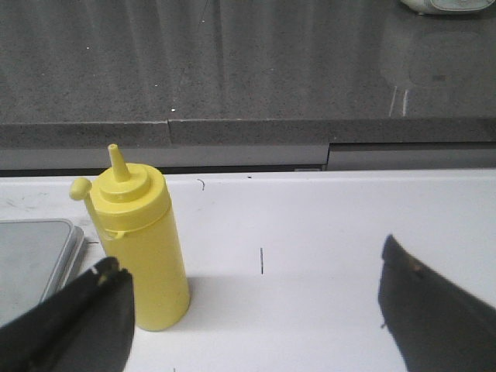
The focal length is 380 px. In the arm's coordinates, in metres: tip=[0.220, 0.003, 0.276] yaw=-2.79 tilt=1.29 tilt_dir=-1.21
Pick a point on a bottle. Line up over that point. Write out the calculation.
Bottle: at (128, 203)
Where the gripper would land: below the picture
Offset right in the picture ≈ -0.095 m
Offset up in the picture ≈ 0.139 m
Picture right, in the arm's axes = (cos(yaw), sin(yaw)) = (cos(-2.79), sin(-2.79)) = (-0.939, -0.344)
Picture up, in the arm's axes = (-sin(yaw), cos(yaw)) = (0.344, -0.939)
Move = offset right × picture right + offset up × picture up = -0.095 × (-0.939, -0.344) + 0.139 × (0.344, -0.939) = (0.137, -0.098) m
Goal = tip + move = (0.220, 0.003) + (0.137, -0.098) = (0.357, -0.095) m
Distance to move = √(0.137² + (-0.098)²) = 0.168 m
Lined up before moving (within 0.02 m)? 0.168 ≥ 0.02, so no
